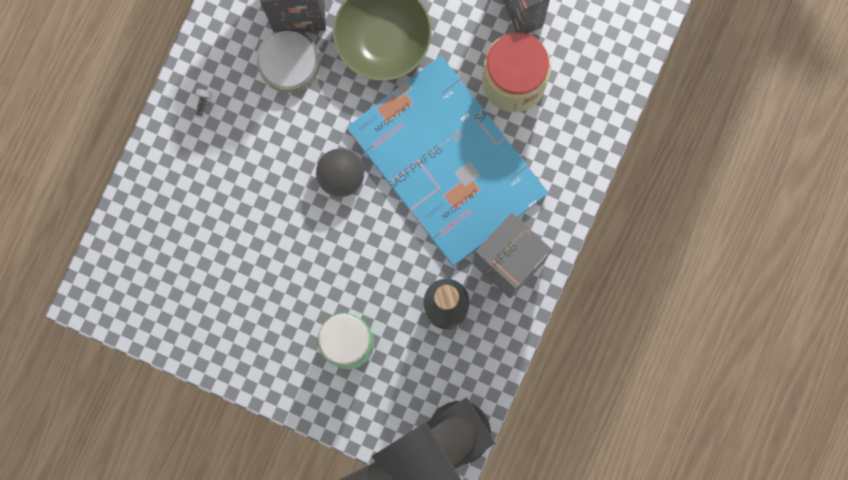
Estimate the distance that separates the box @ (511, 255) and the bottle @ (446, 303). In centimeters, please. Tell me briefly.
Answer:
Just about 11 cm.
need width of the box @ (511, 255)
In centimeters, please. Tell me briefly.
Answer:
Probably around 7 cm.
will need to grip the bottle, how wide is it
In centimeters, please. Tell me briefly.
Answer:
It measures about 6 cm.
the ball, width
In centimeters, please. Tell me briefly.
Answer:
That'd be about 6 cm.
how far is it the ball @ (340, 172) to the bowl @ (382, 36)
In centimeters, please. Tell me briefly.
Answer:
The distance is about 22 cm.
